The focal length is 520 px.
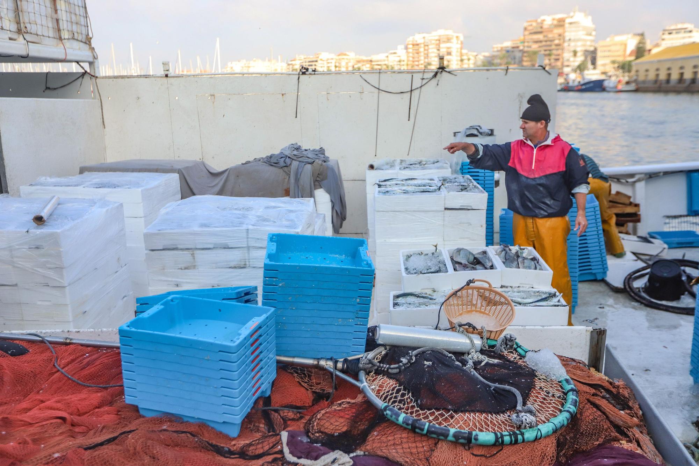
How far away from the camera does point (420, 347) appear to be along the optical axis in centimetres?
260

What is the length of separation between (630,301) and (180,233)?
480cm

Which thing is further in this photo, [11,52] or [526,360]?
[11,52]

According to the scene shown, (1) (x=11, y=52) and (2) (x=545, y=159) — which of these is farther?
(1) (x=11, y=52)

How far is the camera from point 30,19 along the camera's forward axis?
5.93 m

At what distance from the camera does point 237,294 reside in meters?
2.73

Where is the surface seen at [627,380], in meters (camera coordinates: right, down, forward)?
(1.51, 0.80, 2.81)

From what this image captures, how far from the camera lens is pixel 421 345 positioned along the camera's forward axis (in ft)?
8.53

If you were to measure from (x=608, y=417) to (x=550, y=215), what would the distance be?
2.35 m

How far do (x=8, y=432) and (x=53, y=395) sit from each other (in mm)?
355

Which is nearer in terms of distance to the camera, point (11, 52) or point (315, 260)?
point (315, 260)

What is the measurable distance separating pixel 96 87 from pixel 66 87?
399mm

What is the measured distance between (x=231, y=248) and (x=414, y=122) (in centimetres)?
506

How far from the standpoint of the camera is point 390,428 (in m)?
2.19

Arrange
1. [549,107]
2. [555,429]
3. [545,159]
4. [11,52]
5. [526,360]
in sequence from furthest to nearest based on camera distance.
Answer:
[549,107], [11,52], [545,159], [526,360], [555,429]

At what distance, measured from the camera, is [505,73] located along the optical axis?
26.0ft

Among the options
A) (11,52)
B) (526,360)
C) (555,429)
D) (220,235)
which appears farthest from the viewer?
(11,52)

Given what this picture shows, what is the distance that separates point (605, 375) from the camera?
10.0ft

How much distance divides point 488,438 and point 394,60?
38.4 feet

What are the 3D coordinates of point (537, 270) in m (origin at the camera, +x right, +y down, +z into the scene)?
(1.34, 0.26, 3.68)

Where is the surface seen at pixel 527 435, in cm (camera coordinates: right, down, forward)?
(70, 80, 204)

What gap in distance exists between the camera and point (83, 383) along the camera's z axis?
103 inches

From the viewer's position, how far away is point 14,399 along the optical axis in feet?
8.14
